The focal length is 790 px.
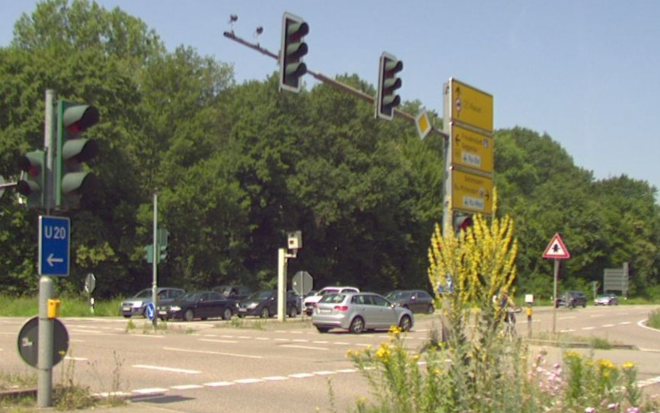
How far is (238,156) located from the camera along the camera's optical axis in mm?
59693

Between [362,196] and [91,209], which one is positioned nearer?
[91,209]

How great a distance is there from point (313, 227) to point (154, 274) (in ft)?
131

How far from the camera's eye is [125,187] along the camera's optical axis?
4859cm

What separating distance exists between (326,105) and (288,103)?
3011 mm

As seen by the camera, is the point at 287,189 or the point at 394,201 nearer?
the point at 287,189

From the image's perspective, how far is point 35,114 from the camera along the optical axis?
44797mm

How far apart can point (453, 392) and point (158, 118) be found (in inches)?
1637

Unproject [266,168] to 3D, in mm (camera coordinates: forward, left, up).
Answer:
(57542, 4590, 2703)

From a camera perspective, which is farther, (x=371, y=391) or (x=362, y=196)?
(x=362, y=196)

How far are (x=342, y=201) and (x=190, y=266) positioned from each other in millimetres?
12390

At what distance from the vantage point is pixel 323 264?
6709cm

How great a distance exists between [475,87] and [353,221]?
44.6 meters

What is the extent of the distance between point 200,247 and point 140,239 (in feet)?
32.7

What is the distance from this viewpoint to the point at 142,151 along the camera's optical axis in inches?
2273

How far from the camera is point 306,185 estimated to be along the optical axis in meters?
60.5

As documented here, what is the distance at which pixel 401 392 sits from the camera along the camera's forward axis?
36.5 ft

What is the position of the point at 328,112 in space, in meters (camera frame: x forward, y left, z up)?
(62.84, 0.31, 7.03)

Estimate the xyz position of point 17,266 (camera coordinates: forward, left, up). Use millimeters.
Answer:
(47111, 19384, -3560)

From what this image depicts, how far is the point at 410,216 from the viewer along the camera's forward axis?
7216 cm

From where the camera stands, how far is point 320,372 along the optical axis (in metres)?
13.9

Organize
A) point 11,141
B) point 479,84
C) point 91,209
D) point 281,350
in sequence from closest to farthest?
point 281,350, point 479,84, point 11,141, point 91,209

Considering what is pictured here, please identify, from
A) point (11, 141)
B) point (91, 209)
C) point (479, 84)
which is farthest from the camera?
point (91, 209)
